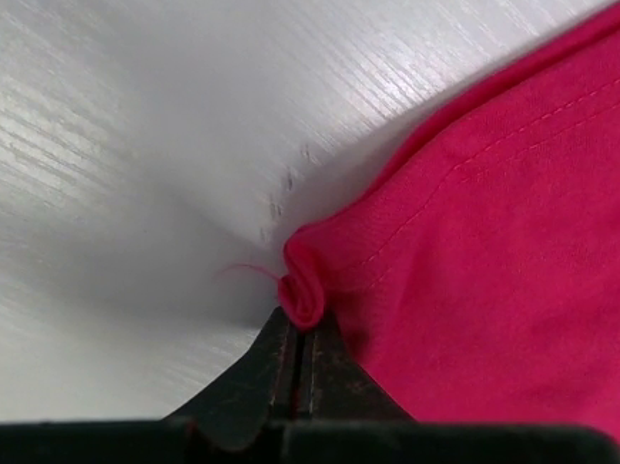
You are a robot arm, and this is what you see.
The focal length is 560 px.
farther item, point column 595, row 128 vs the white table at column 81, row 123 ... Point column 595, row 128
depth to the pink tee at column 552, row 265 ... 16cm
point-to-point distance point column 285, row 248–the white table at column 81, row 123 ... 5cm
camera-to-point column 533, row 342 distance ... 17cm
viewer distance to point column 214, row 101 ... 12cm
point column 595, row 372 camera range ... 17cm
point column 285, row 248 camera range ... 14cm
